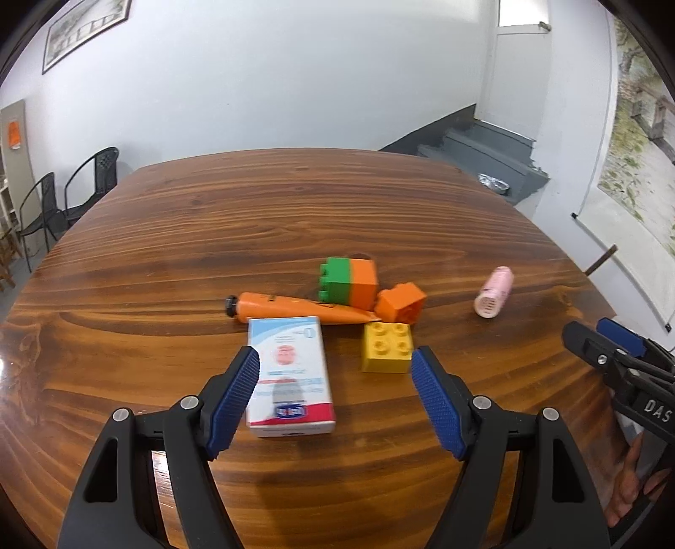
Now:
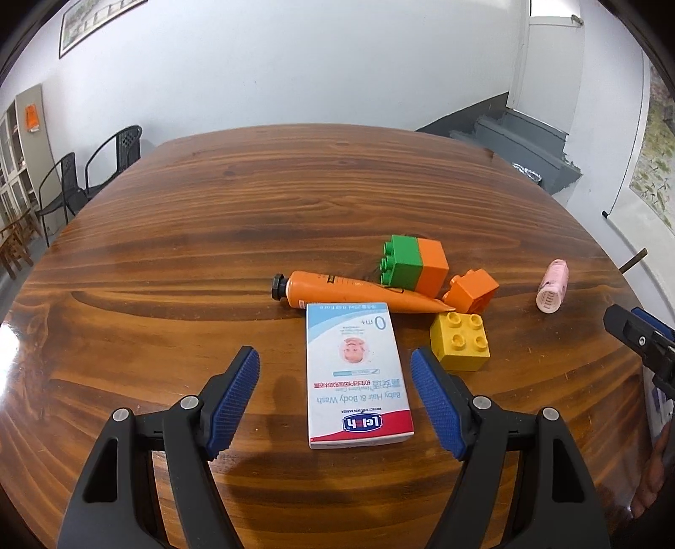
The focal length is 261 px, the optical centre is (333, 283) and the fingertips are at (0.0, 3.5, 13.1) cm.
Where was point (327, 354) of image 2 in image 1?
[263, 358]
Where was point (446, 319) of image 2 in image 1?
[371, 328]
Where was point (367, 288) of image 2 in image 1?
[302, 304]
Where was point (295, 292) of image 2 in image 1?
[243, 310]
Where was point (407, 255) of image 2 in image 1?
[340, 274]
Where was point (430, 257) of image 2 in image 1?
[361, 275]
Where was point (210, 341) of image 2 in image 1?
[178, 352]
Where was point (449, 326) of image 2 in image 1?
[374, 334]
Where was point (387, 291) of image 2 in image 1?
[318, 306]
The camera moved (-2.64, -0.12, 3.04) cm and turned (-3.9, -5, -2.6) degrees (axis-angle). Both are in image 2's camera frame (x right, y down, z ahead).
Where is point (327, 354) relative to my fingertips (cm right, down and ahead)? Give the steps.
Same point in image 1: (263, 358)
Lens distortion: too large to triangulate
Depth ≈ 11.9 cm
Right of the camera = (x - centre x) × depth / focal length = (327 - 333) × 11.9 / 261 = -0.3 cm
Down from the camera = (y - centre y) × depth / focal length = (354 - 283) × 11.9 / 261 = 3.2 cm
Offset = (right, down, depth) - fingertips = (-0.3, 3.2, 11.9) - (0.0, 3.5, 13.1) = (-0.3, -0.3, -1.2) cm
Would closing now pinch that exact spot? yes
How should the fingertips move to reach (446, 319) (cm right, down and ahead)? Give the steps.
Same point in image 1: (371, 328)
Lens distortion: too large to triangulate
Depth ≈ 14.1 cm
Right of the camera ≈ 6.6 cm
Down from the camera ≈ 2.1 cm
Offset = (right, down, depth) - fingertips = (6.6, 2.1, 14.1) - (0.0, 3.5, 13.1) = (6.6, -1.4, 1.0) cm
Would closing now pinch that exact spot? no
